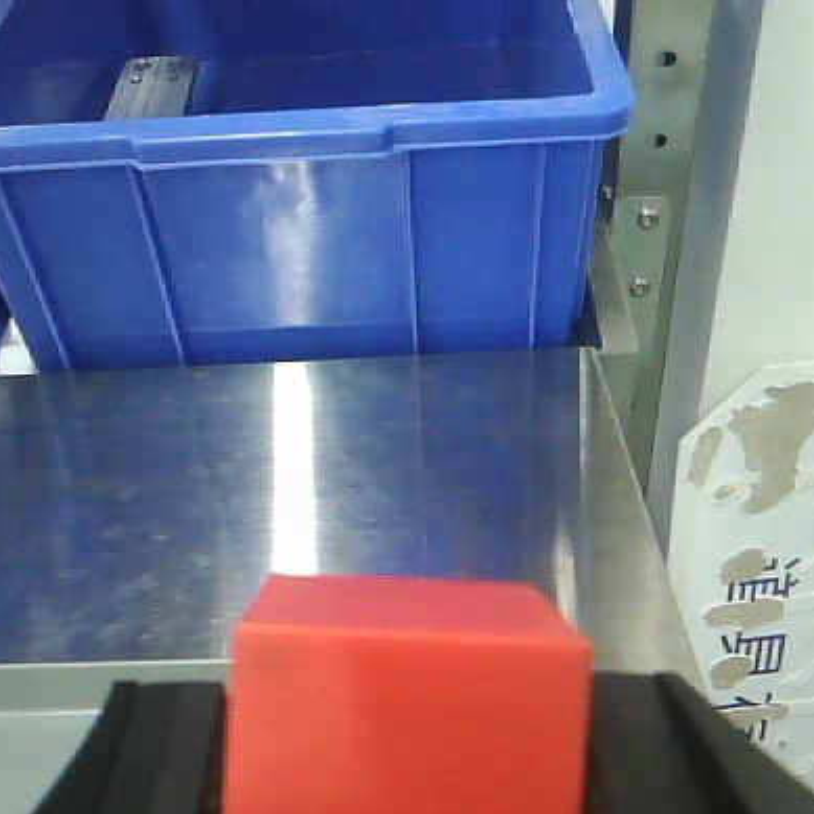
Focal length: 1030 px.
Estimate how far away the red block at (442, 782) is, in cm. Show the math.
Physical size: about 3.2 cm
Edges: (227, 770), (582, 790)
Apparent size = sqrt((582 - 227)^2 + (790 - 770)^2) = 356 px
Distance from the camera = focal length * physical size / apparent size = 1030 * 3.2 / 356 = 9.3 cm
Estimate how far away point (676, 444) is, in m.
0.899
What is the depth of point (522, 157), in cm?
51.3
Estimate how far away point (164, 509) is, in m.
0.491
